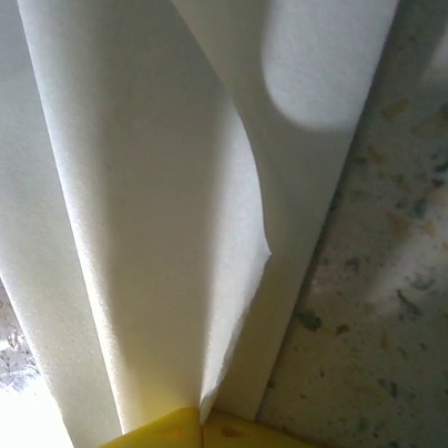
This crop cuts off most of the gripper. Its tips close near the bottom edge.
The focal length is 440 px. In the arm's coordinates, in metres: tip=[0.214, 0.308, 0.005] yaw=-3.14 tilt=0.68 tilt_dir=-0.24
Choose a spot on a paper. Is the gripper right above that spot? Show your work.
Paper: at (151, 215)
Where the gripper would land: (206, 430)
Error right in the picture ≈ -0.011 m
Error up in the picture ≈ 0.046 m
Picture right, in the arm's axes = (cos(yaw), sin(yaw)) = (cos(-3.14), sin(-3.14)) = (-1.000, -0.002)
Picture up, in the arm's axes = (-sin(yaw), cos(yaw)) = (0.002, -1.000)
Move = error right * picture right + error up * picture up = -0.011 * (-1.000, -0.002) + 0.046 * (0.002, -1.000) = (0.011, -0.046) m
New position = tip + move = (0.214, 0.308) + (0.011, -0.046) = (0.225, 0.262) m
Length of the move = sqrt(0.011^2 + (-0.046)^2) = 0.047 m
Lined up (within 0.02 m)? 0.047 >= 0.02, so no
